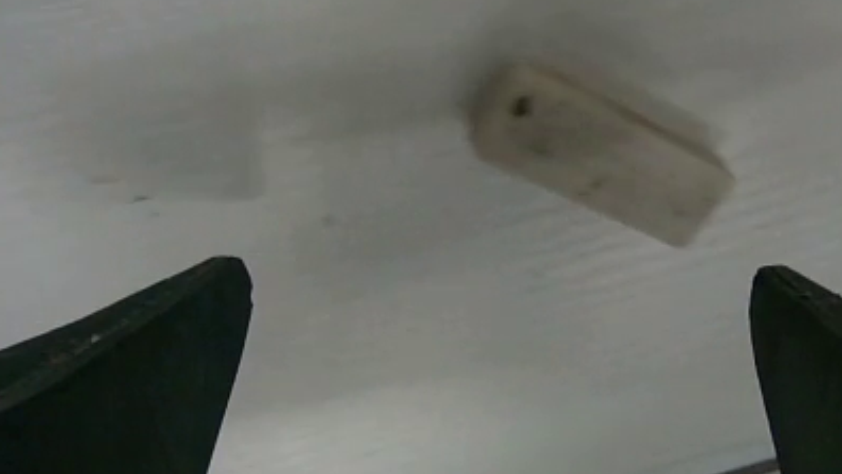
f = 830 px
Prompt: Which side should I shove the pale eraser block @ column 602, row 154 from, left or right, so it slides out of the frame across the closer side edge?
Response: left

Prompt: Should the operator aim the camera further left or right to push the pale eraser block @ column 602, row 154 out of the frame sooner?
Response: left

